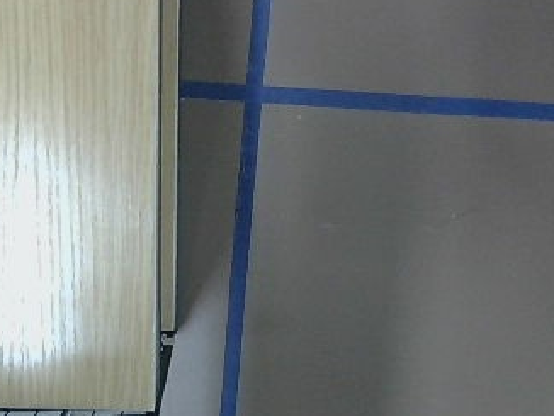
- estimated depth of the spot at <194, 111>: 46.6 centimetres
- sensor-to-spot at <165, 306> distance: 43.4 centimetres
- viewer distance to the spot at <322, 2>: 47.5 centimetres
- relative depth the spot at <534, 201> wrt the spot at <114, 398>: 6.6 centimetres
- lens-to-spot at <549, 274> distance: 49.4 centimetres
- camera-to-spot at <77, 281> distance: 41.2 centimetres
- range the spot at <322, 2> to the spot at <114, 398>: 25.8 centimetres
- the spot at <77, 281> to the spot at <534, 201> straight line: 27.5 centimetres
